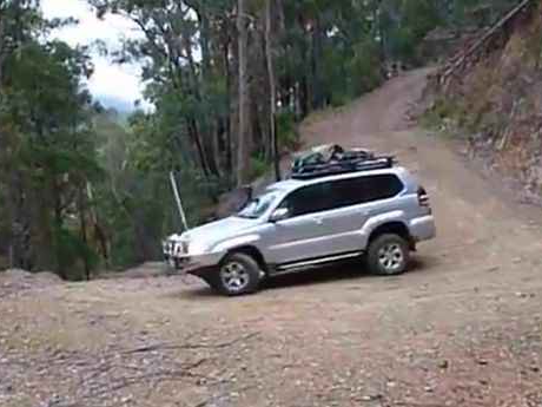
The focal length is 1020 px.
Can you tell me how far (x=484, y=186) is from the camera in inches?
930

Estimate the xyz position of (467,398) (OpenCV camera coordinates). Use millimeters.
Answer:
(1593, 1581, 8361)

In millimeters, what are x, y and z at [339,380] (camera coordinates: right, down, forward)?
(605, 1557, 9001)

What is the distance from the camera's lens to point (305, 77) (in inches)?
1911

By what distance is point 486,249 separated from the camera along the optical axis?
56.3ft

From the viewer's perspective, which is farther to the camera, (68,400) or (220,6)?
(220,6)

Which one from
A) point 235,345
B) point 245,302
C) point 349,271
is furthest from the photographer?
point 349,271

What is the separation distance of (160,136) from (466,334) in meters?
31.1

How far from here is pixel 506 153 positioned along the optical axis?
2662 centimetres

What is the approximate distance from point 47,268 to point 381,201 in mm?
20565

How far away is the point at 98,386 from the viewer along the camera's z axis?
30.5 ft

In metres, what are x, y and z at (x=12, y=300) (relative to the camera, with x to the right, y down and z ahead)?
(-3.52, 1.32, 13.70)

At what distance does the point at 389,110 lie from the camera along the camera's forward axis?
41973 mm

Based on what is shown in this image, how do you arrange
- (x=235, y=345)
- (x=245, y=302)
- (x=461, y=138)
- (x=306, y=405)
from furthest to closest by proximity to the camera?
(x=461, y=138), (x=245, y=302), (x=235, y=345), (x=306, y=405)

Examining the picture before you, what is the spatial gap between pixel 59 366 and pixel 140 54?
33.3 metres

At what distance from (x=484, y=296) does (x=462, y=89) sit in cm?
2366

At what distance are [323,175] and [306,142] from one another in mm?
20540

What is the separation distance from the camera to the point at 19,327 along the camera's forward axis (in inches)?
469

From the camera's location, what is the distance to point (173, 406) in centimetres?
852

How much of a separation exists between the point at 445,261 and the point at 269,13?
14.7 meters

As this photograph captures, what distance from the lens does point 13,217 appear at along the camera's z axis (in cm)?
3405

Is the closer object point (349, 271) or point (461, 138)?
point (349, 271)
